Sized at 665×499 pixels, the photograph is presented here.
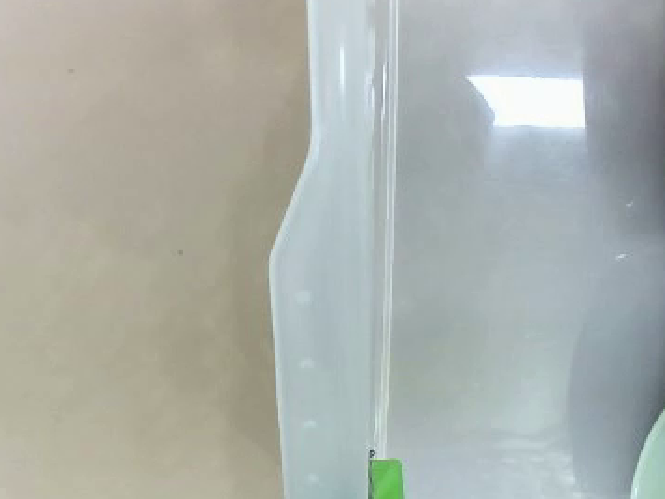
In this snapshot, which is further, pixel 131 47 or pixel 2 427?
pixel 2 427

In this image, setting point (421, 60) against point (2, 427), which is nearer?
point (421, 60)

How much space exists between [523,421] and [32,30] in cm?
18.1

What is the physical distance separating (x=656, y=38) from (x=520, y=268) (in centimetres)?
7.6

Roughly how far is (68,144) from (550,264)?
0.450ft

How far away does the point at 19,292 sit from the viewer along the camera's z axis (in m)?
0.188

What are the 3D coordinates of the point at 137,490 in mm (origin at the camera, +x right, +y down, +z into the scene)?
(-65, 79, 209)

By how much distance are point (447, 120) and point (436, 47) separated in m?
0.019

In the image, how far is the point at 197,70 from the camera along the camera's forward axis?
16.7cm

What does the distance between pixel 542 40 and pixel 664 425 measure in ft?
0.389

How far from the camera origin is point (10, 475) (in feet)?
0.685

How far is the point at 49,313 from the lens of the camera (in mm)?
190

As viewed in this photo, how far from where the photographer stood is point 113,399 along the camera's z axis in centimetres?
19.8

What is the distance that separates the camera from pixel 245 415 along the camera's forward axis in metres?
0.201

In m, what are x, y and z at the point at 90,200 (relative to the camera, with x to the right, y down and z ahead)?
(-0.067, -0.014, 0.179)

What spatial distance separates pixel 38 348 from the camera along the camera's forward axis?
19.4 cm

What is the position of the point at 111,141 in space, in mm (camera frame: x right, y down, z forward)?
(-59, -30, 174)

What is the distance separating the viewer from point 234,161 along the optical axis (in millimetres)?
176

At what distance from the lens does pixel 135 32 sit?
0.164 metres

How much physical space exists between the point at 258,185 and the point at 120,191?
0.125 ft
